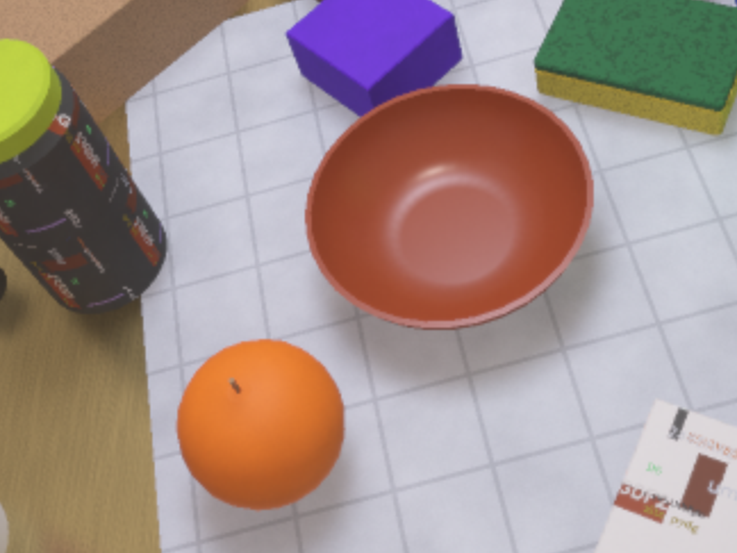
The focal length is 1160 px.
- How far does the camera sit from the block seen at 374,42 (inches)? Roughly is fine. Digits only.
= 23
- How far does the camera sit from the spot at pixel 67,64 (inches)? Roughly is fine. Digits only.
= 24
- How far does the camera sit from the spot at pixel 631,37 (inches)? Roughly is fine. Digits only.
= 23
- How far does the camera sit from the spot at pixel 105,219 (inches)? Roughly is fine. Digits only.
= 21
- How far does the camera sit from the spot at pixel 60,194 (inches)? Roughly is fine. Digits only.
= 20
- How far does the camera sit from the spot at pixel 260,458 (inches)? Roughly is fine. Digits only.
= 19
